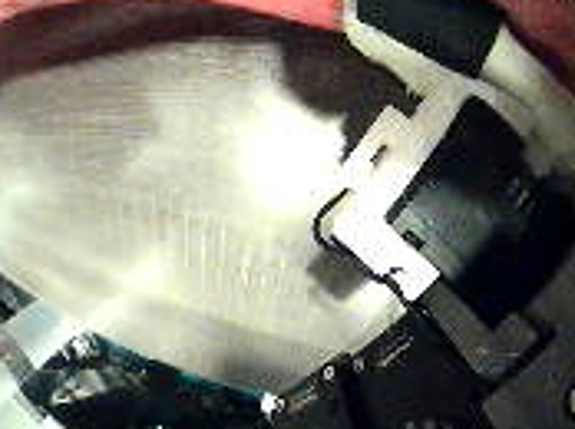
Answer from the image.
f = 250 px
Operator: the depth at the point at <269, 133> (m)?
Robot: approx. 0.097 m
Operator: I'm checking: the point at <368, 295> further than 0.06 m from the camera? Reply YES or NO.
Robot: YES
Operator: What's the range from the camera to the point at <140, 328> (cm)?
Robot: approx. 15.8 cm
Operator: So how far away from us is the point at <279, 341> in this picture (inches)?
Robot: approx. 5.3 in
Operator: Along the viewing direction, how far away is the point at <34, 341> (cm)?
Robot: approx. 22.7 cm
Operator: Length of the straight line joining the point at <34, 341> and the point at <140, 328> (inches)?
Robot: approx. 11.7 in
